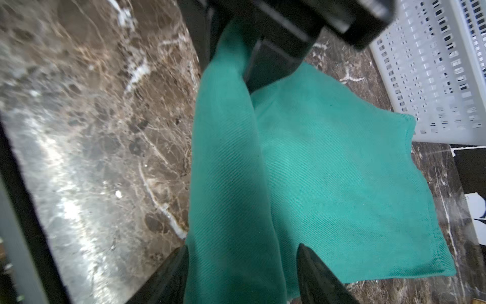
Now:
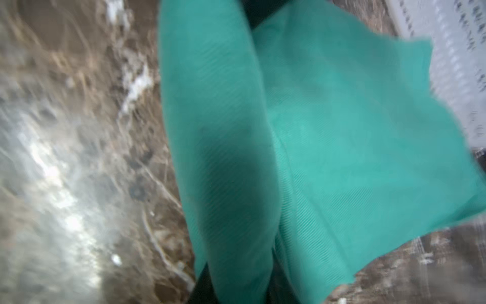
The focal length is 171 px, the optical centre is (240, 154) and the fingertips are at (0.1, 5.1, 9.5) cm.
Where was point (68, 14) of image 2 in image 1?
[91, 19]
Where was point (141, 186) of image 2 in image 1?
[138, 145]
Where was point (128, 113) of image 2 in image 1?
[130, 91]
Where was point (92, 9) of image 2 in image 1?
[108, 15]
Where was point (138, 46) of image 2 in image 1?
[140, 44]
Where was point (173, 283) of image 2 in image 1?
[159, 218]
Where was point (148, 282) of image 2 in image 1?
[141, 213]
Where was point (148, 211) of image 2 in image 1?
[143, 163]
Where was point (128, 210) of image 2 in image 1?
[128, 161]
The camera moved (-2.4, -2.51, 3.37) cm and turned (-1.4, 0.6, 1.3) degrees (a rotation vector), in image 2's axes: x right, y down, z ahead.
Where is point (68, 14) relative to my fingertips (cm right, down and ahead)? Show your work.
Match in image 1: (91, 19)
Lens distortion: small
Corrected for the turn = (91, 19) rotated by (1.4, -0.6, -1.3) degrees = (82, 14)
Shift in x = 82 − 68 = 14 px
Pixels from centre = 82 − 240 = -158 px
Depth = (focal length × move right − pixels from centre × move ahead) / shift = (171 × (-2.4) − (-158) × 3.37) / 14 = (-410.4 − (-532.46)) / 14 = 122.06 / 14 = 8.7 cm
Right of the camera ≈ -8.8 cm
Down from the camera ≈ -6.7 cm
Offset = (right, down, depth) − fingertips = (-8.8, -6.7, 8.7) − (0.1, 5.1, 9.5) = (-8.9, -11.8, -0.8) cm
Between the fingers? no
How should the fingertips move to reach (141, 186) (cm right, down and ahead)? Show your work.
Match in image 1: (138, 145)
Lens distortion: small
Corrected for the turn = (138, 145) rotated by (1.4, -0.6, -1.3) degrees = (135, 143)
Shift in y = 143 − 186 = -43 px
Pixels from centre = 143 − 154 = -11 px
Depth = (focal length × move down − pixels from centre × move ahead) / shift = (171 × (-2.51) − (-11) × 3.37) / (-43) = (-429.21 − (-37.07)) / (-43) = -392.14 / (-43) = 9.1 cm
Right of the camera = (x − centre x) × depth / focal length = (141 − 240) × 9.1 / 171 = -5.3 cm
Down from the camera = (y − centre y) × depth / focal length = (186 − 154) × 9.1 / 171 = 1.7 cm
Offset = (right, down, depth) − fingertips = (-5.3, 1.7, 9.1) − (0.1, 5.1, 9.5) = (-5.4, -3.4, -0.4) cm
Between the fingers? no
